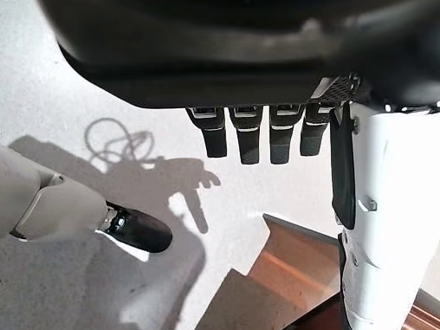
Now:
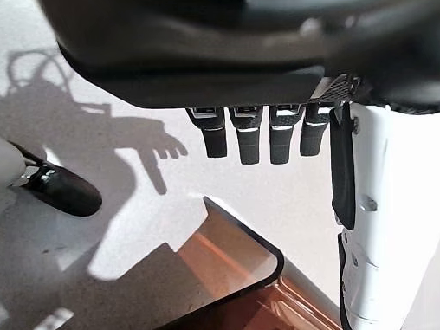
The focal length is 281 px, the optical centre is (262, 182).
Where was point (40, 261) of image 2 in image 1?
[128, 300]
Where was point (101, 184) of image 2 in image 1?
[168, 220]
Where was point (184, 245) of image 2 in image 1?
[253, 266]
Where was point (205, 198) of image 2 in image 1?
[265, 215]
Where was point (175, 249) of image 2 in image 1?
[245, 272]
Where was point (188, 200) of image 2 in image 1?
[248, 221]
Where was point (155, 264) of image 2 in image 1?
[230, 289]
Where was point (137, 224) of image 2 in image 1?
[206, 252]
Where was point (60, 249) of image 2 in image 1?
[144, 287]
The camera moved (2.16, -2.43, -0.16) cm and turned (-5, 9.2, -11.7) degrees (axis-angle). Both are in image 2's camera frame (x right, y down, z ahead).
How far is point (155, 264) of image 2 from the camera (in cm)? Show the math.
Match in image 1: (230, 289)
Lens distortion: small
With the camera's turn undone = (230, 289) rotated by (5, -9.2, 11.7) degrees = (166, 252)
Disparity in y = 252 - 264 = -12 px
Pixels from centre = 252 - 182 = 70 px
Depth = (focal length * move down - pixels from centre * move ahead) / disparity = (281 * (-2.43) - 70 * (-0.16)) / (-12) = (-682.83 - (-11.2)) / (-12) = -671.63 / (-12) = 56.0 cm
